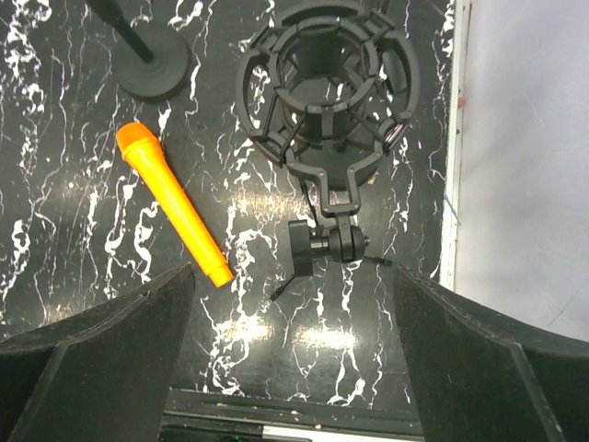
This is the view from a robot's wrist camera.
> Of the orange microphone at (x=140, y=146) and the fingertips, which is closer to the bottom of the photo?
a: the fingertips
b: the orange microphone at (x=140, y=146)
a
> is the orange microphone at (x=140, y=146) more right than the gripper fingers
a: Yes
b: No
b
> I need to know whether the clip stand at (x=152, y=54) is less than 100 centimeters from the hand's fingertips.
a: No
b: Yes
b
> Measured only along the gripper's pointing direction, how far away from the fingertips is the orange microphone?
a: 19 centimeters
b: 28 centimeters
b
